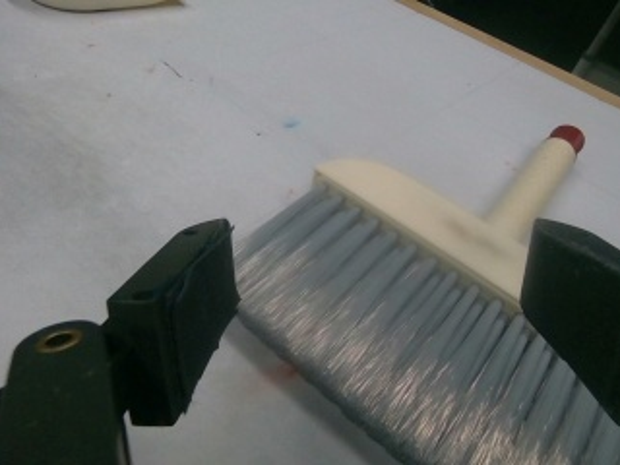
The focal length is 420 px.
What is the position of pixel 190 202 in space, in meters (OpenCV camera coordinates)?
(-0.052, -0.013, 0.192)

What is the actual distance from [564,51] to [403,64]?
4.713 feet

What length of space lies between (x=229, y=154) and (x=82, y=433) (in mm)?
182

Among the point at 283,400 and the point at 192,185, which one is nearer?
the point at 283,400

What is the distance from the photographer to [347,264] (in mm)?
162

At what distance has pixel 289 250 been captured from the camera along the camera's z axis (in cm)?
16.3

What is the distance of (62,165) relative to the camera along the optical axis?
0.646ft

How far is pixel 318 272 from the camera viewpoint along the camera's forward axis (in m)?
0.16

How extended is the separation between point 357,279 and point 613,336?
9.5 cm

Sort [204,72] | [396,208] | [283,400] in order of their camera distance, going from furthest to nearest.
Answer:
[204,72]
[396,208]
[283,400]

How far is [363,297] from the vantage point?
151 mm

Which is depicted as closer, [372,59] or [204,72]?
[204,72]

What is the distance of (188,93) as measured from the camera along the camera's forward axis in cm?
25.4

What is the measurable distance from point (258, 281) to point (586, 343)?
0.10 meters

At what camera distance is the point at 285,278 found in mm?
154

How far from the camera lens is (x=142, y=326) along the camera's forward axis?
68 mm

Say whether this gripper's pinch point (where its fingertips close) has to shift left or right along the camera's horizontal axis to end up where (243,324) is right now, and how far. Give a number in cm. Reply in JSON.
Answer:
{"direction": "left", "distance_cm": 4.1}

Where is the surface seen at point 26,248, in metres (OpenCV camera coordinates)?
(-0.104, 0.006, 0.164)

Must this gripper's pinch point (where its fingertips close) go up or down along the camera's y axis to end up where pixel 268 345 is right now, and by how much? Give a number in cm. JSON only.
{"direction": "down", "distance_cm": 3.2}

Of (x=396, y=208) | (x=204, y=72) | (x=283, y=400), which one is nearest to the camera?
(x=283, y=400)

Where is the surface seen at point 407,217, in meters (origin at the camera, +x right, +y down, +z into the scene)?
(0.041, -0.006, 0.172)

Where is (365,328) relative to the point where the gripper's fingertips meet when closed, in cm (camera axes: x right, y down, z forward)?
(0.0, 2.6, 3.2)

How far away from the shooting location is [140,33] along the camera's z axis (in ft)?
0.97

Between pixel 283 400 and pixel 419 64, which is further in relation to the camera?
pixel 419 64

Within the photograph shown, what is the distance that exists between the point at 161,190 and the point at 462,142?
183mm

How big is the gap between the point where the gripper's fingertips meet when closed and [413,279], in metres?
0.05

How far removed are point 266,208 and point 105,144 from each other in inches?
3.36
